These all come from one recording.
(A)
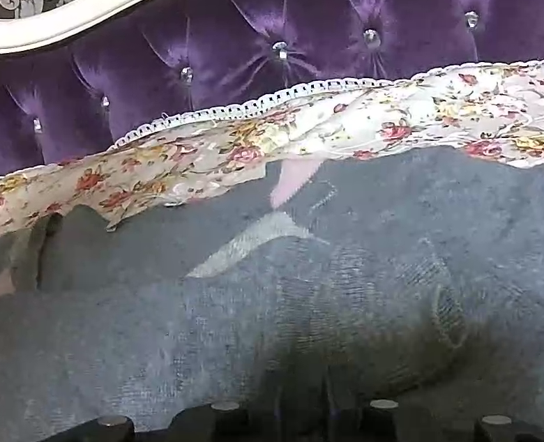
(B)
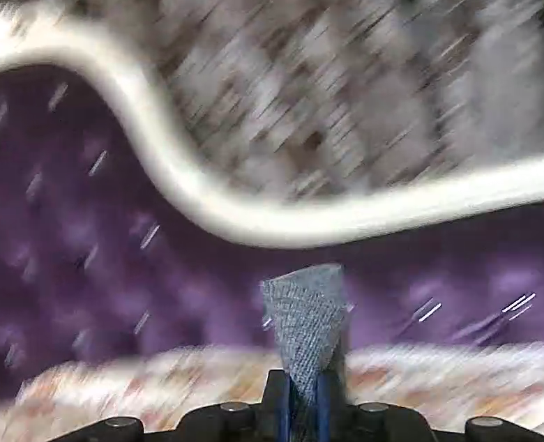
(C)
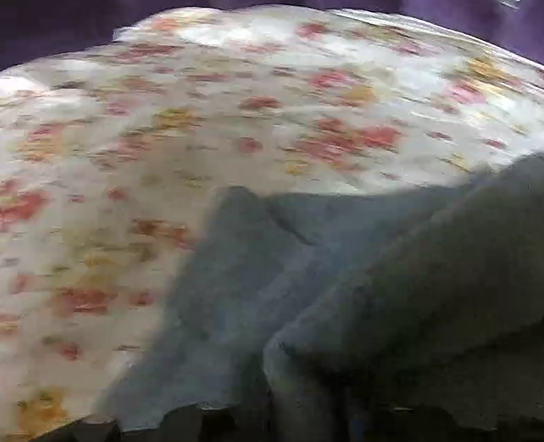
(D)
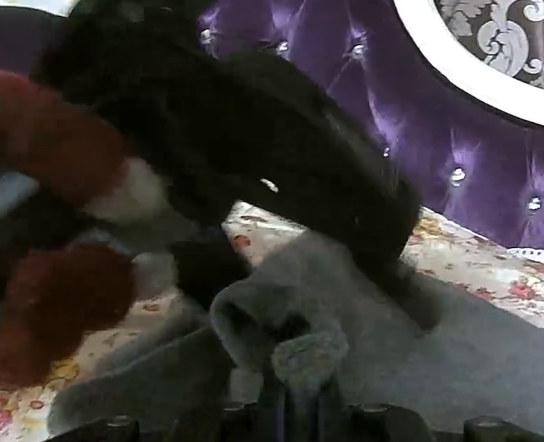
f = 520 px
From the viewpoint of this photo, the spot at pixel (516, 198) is 48.6 cm away.
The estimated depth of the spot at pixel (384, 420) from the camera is 8.9 cm.
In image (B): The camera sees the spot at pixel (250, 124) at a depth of 58.8 cm.
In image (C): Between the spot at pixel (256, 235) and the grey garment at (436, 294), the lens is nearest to the grey garment at (436, 294).
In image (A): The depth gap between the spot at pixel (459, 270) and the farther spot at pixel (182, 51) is 30.3 cm.
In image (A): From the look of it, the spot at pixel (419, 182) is 23.2 cm from the camera.
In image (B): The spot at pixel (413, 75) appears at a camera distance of 47.9 cm.
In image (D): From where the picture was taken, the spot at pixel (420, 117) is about 54.5 cm away.
